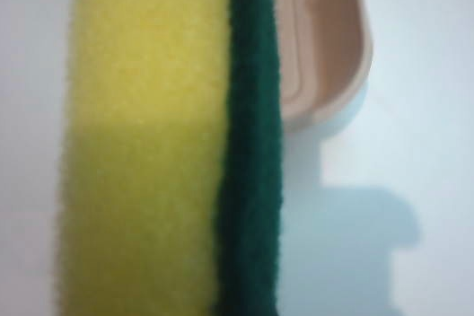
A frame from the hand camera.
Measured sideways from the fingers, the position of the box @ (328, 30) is 36 millimeters to the right.
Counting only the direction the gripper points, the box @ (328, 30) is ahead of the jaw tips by 165 millimeters.
